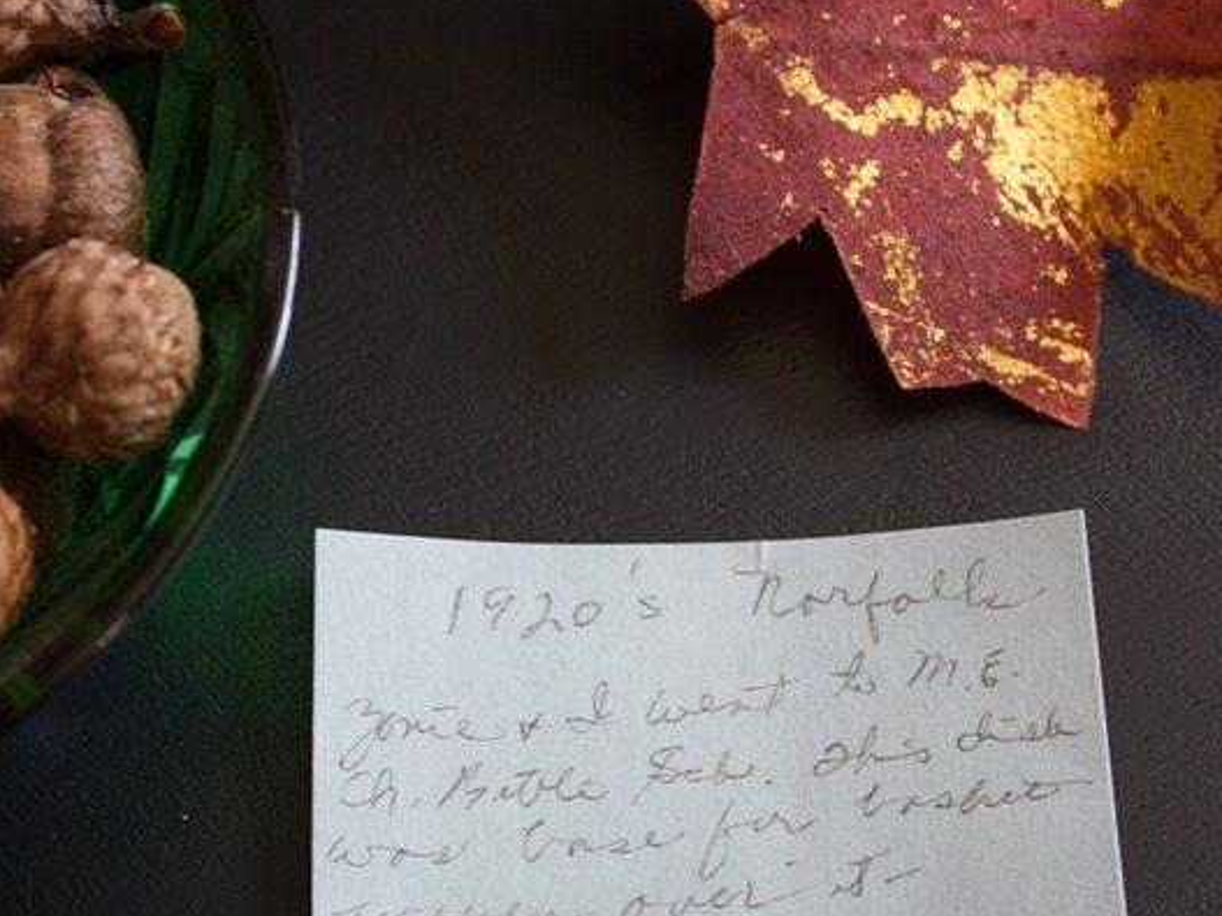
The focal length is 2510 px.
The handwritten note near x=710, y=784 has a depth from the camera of 29.0 cm.
